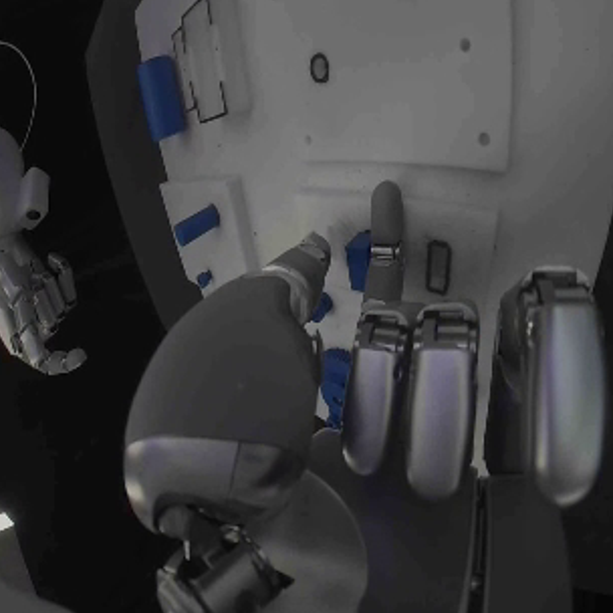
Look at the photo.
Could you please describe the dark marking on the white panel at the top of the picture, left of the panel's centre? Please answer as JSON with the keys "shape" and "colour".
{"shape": "rounded outline, like a small oval ring", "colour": "black"}
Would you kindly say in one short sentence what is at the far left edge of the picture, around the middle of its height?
It is part of another robot, with a jointed mechanical hand.
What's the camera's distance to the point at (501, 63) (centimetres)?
6.6 cm.
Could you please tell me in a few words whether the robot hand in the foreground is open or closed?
Partly open, with some fingers curled.
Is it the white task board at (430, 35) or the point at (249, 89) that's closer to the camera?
The white task board at (430, 35).
